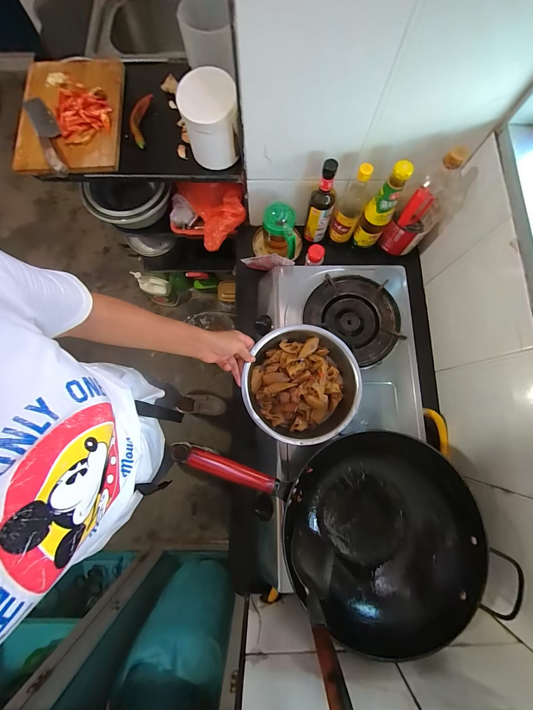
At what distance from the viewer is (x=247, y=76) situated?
2.296 ft

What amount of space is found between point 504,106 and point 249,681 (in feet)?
3.522

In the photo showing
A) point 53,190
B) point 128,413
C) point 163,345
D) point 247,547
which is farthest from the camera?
point 53,190

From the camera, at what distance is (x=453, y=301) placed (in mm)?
729

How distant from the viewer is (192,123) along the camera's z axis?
56.5cm

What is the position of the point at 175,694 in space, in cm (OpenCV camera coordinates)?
(-20.6, 77.0, 62.5)

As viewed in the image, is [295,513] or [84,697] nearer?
[295,513]

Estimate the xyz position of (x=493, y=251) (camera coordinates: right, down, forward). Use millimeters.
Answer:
(485, -221, 590)

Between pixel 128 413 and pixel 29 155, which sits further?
pixel 29 155

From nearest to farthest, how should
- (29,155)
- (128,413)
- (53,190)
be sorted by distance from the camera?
(128,413), (29,155), (53,190)

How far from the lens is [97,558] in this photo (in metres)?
1.117

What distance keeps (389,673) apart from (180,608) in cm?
68.3

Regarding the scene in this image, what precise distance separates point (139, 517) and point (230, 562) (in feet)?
1.366

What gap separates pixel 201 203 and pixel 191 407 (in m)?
0.830

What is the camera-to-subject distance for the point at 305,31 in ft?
1.820

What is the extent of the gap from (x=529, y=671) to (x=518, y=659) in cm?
2.1

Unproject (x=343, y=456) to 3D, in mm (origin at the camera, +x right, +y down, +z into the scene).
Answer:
(155, 204, 555)

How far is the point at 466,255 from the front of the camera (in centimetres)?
64.3

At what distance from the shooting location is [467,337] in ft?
2.402

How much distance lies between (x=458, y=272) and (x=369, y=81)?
479 millimetres

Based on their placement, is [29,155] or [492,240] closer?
[492,240]

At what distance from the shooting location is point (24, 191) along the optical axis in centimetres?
149.8

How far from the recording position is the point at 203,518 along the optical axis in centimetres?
122.1
